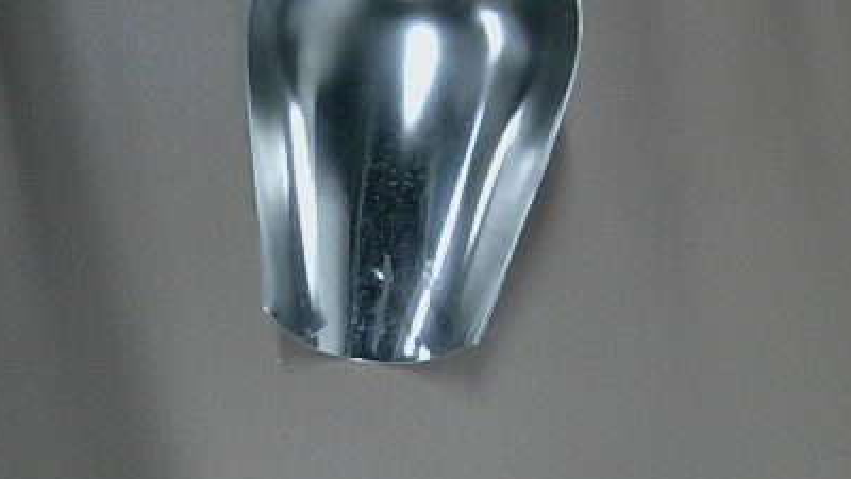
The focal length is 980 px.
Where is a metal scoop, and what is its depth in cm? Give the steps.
Pixel: (415, 30)
Opposite edges: (252, 121), (560, 121)
Apparent span = 560 - 252 = 308 px
Physical span: about 9.6 cm
Depth = focal length * physical span / apparent span = 980 * 9.6 / 308 = 30.5 cm
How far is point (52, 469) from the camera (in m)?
0.34
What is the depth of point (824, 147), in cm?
32.8
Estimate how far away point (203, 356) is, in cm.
33.3
